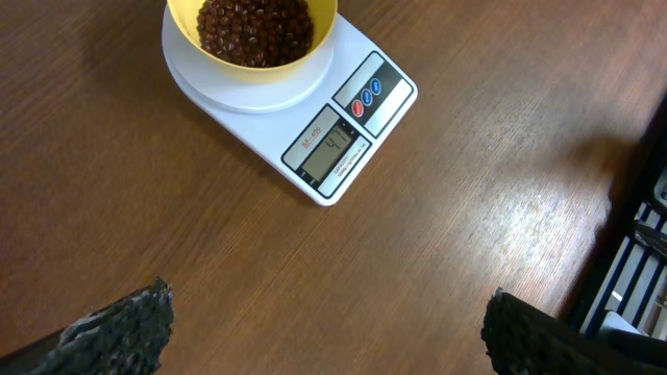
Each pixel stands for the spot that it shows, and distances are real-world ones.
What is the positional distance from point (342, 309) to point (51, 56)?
1.093 feet

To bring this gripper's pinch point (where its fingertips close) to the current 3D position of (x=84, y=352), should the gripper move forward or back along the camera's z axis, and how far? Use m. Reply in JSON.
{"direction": "back", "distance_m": 0.032}

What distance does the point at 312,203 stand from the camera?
0.309 metres

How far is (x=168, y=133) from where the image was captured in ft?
0.968

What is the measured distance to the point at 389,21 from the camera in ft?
1.168

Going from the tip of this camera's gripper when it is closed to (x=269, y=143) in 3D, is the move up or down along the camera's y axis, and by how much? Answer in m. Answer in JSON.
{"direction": "up", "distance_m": 0.071}

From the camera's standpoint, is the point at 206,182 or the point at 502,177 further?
the point at 502,177

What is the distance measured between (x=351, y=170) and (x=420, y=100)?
0.113 m

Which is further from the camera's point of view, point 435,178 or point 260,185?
point 435,178

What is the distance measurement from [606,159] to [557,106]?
83mm

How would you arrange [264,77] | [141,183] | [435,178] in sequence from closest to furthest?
[264,77] < [141,183] < [435,178]

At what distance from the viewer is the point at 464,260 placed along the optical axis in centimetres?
32.9

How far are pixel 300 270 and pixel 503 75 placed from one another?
0.304 metres

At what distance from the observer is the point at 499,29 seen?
1.257 feet

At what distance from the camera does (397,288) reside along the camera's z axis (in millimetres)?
312

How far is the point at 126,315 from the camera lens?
7.6 cm

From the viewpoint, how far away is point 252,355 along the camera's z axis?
27.9 centimetres

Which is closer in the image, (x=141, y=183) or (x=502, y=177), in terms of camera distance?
(x=141, y=183)

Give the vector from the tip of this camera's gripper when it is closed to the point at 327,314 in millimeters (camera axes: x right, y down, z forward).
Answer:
(-5, 77, 201)

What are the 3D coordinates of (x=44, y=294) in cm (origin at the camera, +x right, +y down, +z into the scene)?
(-22.4, 8.2, 25.8)

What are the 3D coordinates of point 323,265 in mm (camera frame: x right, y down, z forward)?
(-9, 69, 303)

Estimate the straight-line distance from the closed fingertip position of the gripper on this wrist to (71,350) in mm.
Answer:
58

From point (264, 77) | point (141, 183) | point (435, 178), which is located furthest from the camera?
point (435, 178)

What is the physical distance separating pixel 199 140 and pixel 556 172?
36.9 cm

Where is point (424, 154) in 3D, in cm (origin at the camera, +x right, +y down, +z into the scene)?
(9.1, -3.3, 33.9)

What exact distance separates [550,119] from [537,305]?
0.203m

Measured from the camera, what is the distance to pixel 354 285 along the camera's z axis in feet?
1.000
